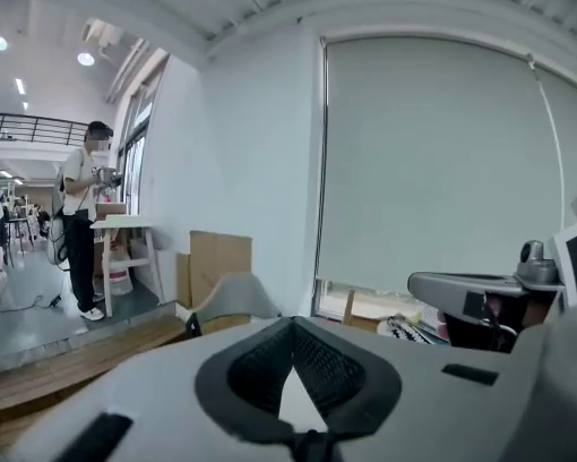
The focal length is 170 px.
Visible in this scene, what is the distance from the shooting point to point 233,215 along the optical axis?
111.4 cm

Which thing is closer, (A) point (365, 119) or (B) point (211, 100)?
(A) point (365, 119)

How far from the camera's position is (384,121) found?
85.9 cm

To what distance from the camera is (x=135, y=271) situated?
1.669m

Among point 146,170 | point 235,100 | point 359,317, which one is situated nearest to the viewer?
point 359,317

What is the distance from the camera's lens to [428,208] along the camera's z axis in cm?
78.7

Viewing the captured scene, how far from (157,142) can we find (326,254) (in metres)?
2.245

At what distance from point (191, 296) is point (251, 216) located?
2.902 ft

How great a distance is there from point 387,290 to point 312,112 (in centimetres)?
113.1

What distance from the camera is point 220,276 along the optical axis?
44.87 inches

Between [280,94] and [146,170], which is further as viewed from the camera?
[146,170]

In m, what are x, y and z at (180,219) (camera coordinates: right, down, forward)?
(-0.972, -0.111, 1.393)

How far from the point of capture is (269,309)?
0.963 meters

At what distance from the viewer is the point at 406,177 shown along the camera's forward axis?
2.727ft

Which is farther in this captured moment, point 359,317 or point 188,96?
point 188,96

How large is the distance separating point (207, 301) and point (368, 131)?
1387 millimetres

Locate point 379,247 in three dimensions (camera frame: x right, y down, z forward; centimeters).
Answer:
(52.7, 9.4, 91.3)

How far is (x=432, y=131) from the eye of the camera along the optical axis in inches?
28.99

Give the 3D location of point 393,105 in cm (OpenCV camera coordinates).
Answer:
(64.4, -78.4, 82.3)

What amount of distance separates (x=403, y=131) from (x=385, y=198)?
0.430m

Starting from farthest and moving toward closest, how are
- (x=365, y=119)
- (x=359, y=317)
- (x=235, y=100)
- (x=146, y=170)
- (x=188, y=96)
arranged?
(x=146, y=170) → (x=188, y=96) → (x=235, y=100) → (x=365, y=119) → (x=359, y=317)

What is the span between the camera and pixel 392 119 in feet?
2.745

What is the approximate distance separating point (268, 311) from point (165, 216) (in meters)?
1.401
